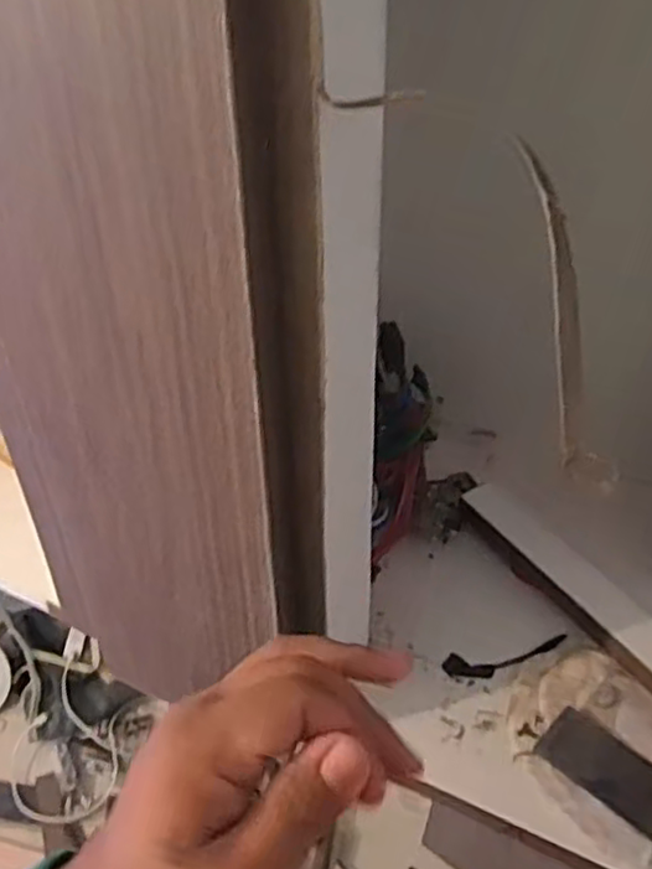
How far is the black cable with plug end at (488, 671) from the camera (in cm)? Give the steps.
Endpoints: (441, 663), (563, 641)
True size ≈ 9.0 cm
Size in the image = √((563 − 441)² + (663 − 641)²) = 124 px
Focal length ≈ 780 px
Depth = focal length × true size / size in the image = 780 × 9.0 / 124 = 56.6 cm
